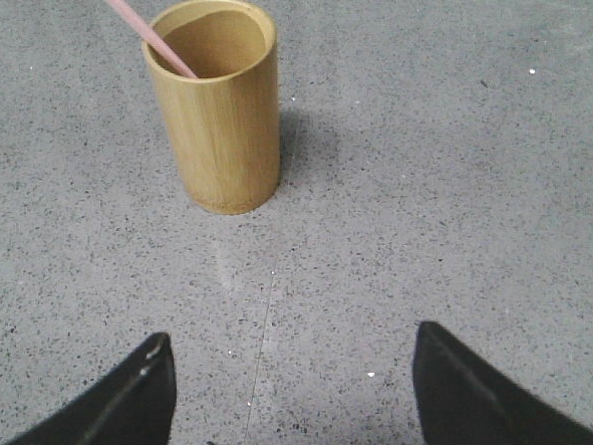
[request] Tell me the horizontal and vertical moves to align the end effector with the bamboo cup.
A. 46mm to the left, 31mm up B. 46mm to the right, 31mm up C. 46mm to the left, 31mm down D. 46mm to the right, 31mm down
[reply] A.
[request] Relative to my gripper, is the pale pink chopstick on the left or the right?
A. left B. right
[reply] A.
[request] In the approach direction, what's the distance between the fingertips and the pale pink chopstick?
A. 211mm B. 103mm
[reply] A.
[request] Up or down, and how much, to bring the fingers in line with the pale pink chopstick in the wrist camera picture?
A. 75mm down B. 75mm up
[reply] B.
